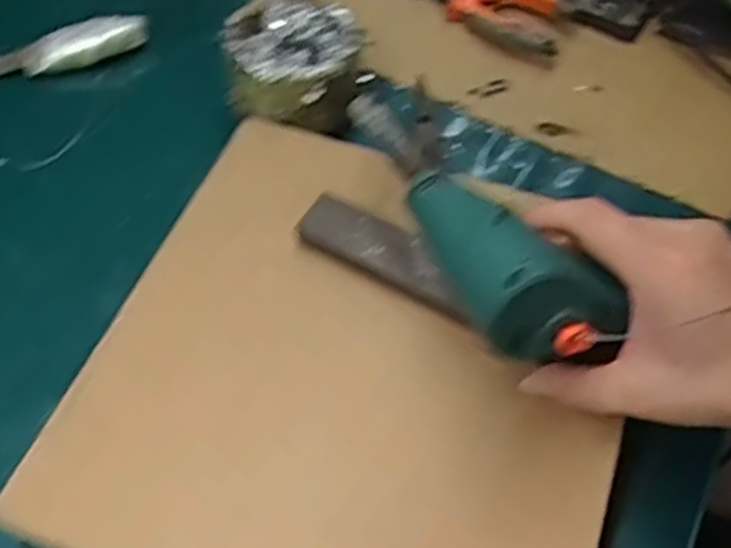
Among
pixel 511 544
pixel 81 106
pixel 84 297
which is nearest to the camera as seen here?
pixel 511 544

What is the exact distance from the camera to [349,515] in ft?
1.21

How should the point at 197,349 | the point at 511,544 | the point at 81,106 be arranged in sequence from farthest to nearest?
the point at 81,106 > the point at 197,349 > the point at 511,544

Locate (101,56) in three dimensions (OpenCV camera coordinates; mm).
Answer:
(-187, -154, 563)

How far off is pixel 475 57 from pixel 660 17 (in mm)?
140

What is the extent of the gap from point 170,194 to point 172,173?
0.02 metres

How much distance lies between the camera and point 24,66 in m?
0.56

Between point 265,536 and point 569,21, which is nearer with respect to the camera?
point 265,536

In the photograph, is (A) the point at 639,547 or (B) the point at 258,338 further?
(B) the point at 258,338

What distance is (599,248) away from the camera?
0.33m

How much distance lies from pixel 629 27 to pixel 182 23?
329 mm

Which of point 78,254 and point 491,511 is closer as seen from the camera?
point 491,511

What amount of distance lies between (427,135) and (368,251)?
133 mm

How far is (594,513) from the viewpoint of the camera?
35.7 cm

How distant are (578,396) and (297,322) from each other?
0.15m

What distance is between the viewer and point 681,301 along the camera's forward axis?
1.050 ft

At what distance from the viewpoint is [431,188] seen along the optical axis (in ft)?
1.14

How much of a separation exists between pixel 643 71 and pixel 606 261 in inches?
11.34

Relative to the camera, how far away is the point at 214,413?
39.4 centimetres

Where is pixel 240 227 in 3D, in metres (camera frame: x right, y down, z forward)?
(-0.069, -0.026, 0.442)

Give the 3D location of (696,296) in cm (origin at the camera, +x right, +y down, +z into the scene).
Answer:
(13.4, 0.9, 31.8)

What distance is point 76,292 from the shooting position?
18.34 inches

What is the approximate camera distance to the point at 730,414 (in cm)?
33.3
